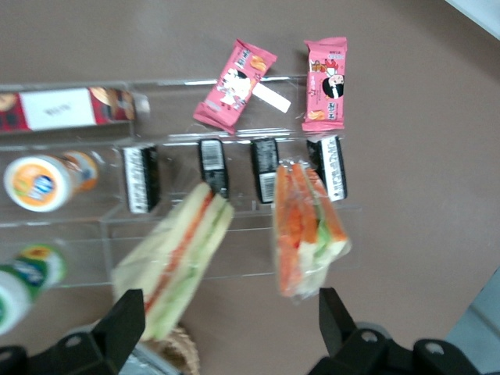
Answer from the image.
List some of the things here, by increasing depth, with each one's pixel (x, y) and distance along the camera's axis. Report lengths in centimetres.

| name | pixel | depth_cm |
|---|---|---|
| wrapped sandwich | [310, 235] | 23.9 |
| wrapped sandwich | [169, 265] | 26.7 |
| white bottle | [37, 183] | 29.2 |
| white bottle | [39, 267] | 29.7 |
| black rectangular package | [141, 162] | 32.6 |
| black rectangular package | [213, 167] | 33.0 |
| black rectangular package | [265, 157] | 33.1 |
| red snack box | [37, 110] | 33.5 |
| black rectangular package | [326, 157] | 33.6 |
| pink snack packet | [247, 64] | 38.5 |
| pink snack packet | [326, 56] | 38.8 |
| clear plastic organizer | [94, 231] | 45.2 |
| brown wicker basket | [178, 348] | 48.9 |

